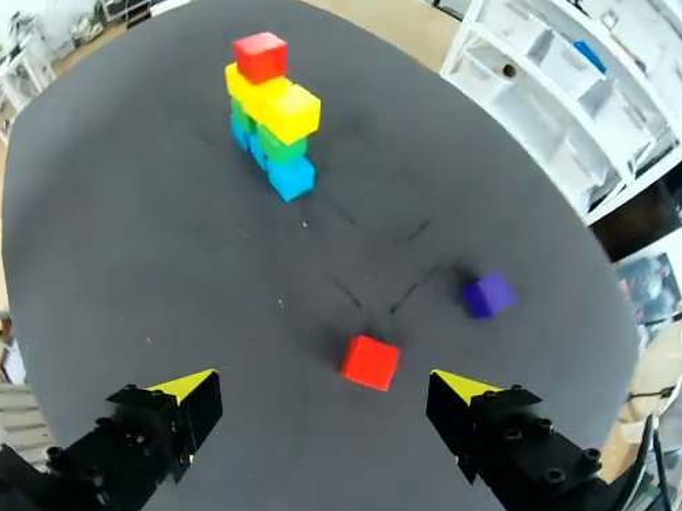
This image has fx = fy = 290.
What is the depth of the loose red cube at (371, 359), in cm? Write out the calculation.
Physical span ≈ 3.2 cm
Endpoints: (363, 386), (378, 340)
Span in pixels = sqrt((378 - 363)^2 + (386 - 340)^2) = 48 px
Distance from the camera = focal length * physical span / span in pixels = 290 * 3.2 / 48 = 19.3 cm
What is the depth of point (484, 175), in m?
0.288
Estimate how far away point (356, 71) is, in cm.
32.1
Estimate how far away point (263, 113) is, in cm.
18.0
